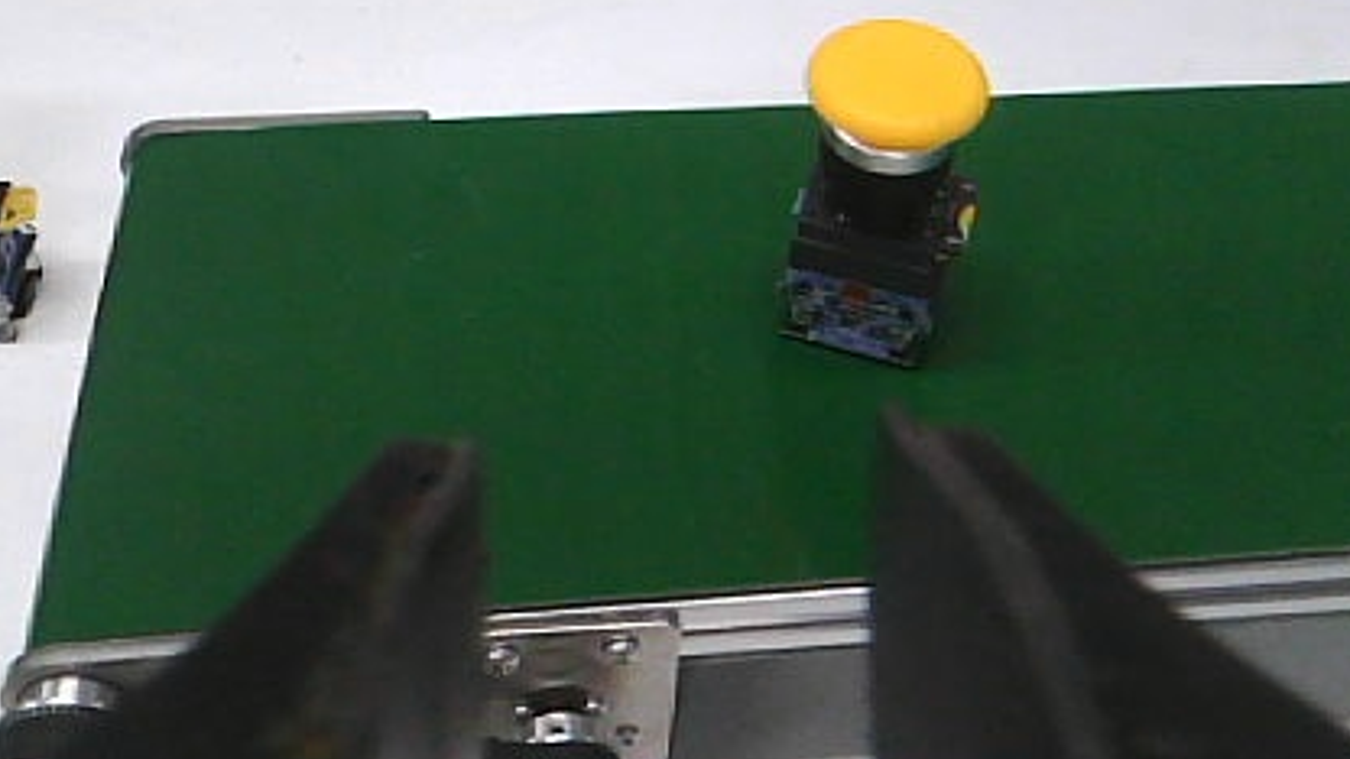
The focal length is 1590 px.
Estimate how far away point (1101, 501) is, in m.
0.341
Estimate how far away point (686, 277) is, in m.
0.387
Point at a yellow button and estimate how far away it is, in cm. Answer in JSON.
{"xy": [897, 79], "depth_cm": 33.1}
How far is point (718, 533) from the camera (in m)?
0.332
